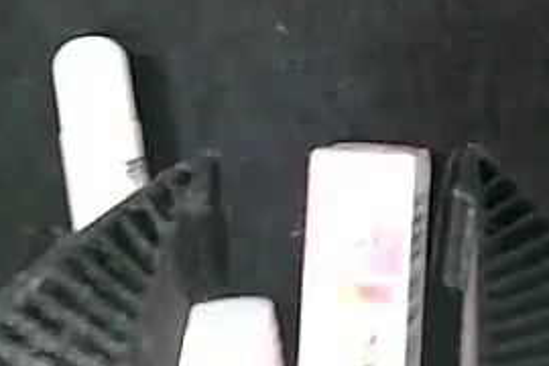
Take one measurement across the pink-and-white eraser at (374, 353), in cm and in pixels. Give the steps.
Real size: about 1.8 cm
Opposite edges: (299, 349), (419, 356)
Apparent size = sqrt((419 - 299)^2 + (356 - 349)^2) = 120 px
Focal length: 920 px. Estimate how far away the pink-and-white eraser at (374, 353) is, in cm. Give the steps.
Distance from the camera = focal length * real size / apparent size = 920 * 1.8 / 120 = 13.8 cm
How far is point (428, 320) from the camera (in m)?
0.152
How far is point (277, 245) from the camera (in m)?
0.161
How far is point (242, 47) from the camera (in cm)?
16.2
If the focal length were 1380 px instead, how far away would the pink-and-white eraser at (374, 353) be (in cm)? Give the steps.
Distance from the camera = focal length * real size / apparent size = 1380 * 1.8 / 120 = 20.7 cm
